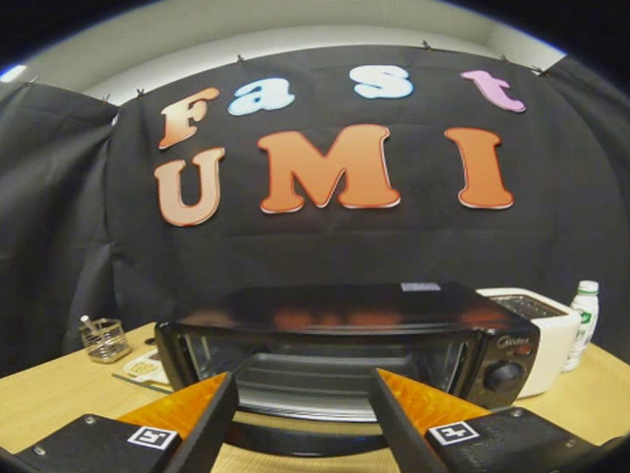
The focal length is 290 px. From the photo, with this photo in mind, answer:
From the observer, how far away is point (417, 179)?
28.62 inches

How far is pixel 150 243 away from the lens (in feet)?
2.882

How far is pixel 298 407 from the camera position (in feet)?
0.773

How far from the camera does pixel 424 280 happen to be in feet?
2.387

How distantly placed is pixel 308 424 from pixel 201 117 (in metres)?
1.000

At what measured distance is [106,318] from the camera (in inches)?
31.27

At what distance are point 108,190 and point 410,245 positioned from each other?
1.077m

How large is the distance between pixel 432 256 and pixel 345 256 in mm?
239

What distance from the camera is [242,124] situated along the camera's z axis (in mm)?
815

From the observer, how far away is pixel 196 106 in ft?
2.780

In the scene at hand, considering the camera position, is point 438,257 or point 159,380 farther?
point 438,257

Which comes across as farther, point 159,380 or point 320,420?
point 159,380

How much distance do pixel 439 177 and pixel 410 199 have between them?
112 mm

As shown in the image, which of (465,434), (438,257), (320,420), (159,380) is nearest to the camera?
(465,434)

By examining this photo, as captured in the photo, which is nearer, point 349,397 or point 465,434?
point 465,434

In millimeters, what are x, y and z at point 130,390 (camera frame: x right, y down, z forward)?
(-297, 268, 318)

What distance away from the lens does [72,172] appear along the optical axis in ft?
2.431

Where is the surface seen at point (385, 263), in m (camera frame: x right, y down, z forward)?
(0.190, 0.081, 0.747)

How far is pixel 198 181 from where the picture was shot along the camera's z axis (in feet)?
2.756

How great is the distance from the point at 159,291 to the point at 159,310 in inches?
3.01

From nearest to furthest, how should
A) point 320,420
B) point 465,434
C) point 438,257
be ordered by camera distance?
point 465,434
point 320,420
point 438,257

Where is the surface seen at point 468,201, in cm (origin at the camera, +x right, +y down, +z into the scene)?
(41.9, -12.5, 70.3)

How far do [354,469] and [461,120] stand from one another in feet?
3.025
